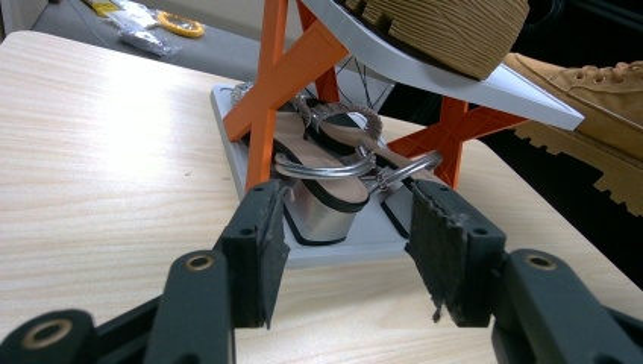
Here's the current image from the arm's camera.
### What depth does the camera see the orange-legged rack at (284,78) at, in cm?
22.9

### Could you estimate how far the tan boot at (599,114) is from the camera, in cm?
35.5

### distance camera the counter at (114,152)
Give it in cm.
26.4

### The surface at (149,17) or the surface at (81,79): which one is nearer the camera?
surface at (81,79)

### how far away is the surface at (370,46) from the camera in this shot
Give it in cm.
15.6

